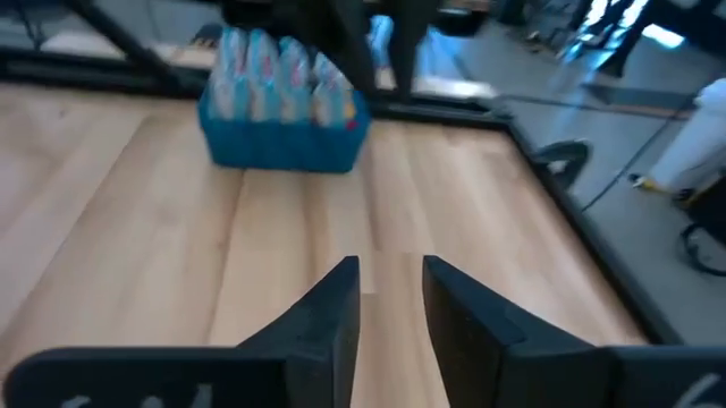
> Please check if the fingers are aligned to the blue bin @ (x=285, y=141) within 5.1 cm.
No
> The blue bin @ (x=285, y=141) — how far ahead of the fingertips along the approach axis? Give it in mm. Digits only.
302
